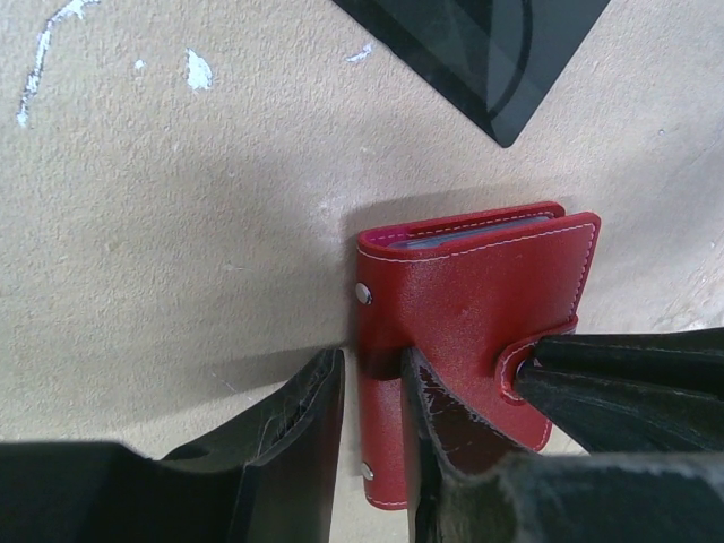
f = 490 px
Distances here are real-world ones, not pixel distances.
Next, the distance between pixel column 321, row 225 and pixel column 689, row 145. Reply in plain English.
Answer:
Roughly 14.4 centimeters.
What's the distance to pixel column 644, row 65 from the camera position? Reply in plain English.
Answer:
It's roughly 14.8 centimeters from the lens.
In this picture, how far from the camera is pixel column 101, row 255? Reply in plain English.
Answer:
Roughly 11.3 centimeters.
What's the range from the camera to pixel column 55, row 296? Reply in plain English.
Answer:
I'd estimate 11.4 centimeters.
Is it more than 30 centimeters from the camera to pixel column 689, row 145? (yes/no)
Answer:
no
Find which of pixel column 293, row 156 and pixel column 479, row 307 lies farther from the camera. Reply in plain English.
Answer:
Farther: pixel column 479, row 307
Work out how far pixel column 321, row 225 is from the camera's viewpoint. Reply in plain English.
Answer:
Looks like 13.1 centimeters.
